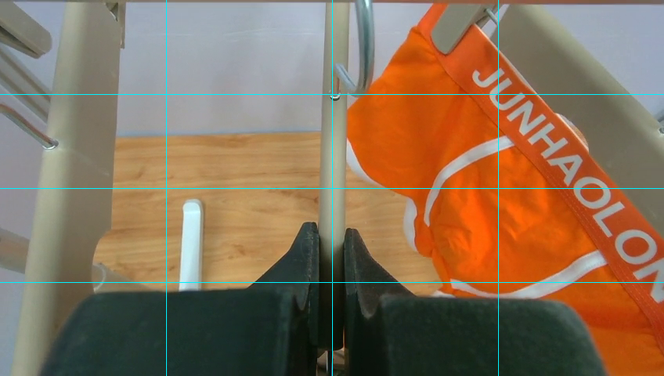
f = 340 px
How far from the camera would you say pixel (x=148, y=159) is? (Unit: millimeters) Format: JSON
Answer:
{"estimate_mm": 641}
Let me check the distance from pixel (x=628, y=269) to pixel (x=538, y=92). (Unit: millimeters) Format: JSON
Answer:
{"estimate_mm": 109}
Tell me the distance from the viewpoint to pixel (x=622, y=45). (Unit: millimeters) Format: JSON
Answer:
{"estimate_mm": 544}
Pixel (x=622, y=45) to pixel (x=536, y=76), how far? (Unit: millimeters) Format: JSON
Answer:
{"estimate_mm": 536}
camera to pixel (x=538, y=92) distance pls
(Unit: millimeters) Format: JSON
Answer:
{"estimate_mm": 186}
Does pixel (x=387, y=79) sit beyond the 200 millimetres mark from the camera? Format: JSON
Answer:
{"estimate": true}
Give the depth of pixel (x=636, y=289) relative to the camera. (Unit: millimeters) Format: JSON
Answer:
{"estimate_mm": 181}
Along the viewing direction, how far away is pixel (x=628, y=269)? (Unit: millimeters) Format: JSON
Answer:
{"estimate_mm": 183}
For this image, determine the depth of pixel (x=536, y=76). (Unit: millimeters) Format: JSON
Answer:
{"estimate_mm": 182}
